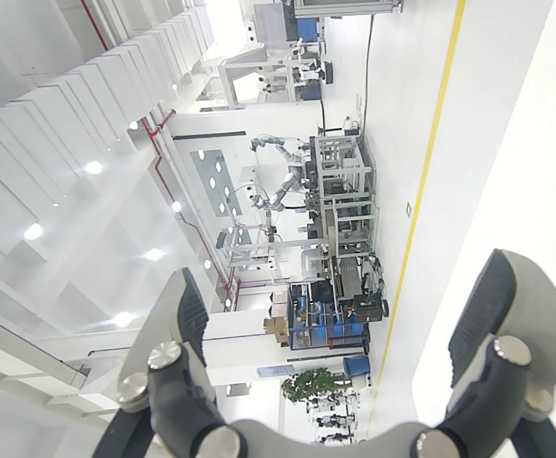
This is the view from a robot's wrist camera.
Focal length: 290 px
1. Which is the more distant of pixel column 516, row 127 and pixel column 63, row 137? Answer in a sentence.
It's pixel column 63, row 137.
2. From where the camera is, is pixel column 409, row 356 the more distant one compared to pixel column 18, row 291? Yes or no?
no
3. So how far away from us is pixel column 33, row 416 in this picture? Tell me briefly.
15.8 feet, roughly.
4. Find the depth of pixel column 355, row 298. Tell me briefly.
Roughly 13.1 feet from the viewpoint.
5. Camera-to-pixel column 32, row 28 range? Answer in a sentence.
I'd estimate 15.0 feet.
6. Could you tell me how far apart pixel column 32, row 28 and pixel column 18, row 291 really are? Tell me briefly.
Just about 11.1 feet.
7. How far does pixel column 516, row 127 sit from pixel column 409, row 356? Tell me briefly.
Best guess: 11.1 feet.
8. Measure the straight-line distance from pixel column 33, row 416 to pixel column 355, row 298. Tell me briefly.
Around 16.6 feet, point to point.
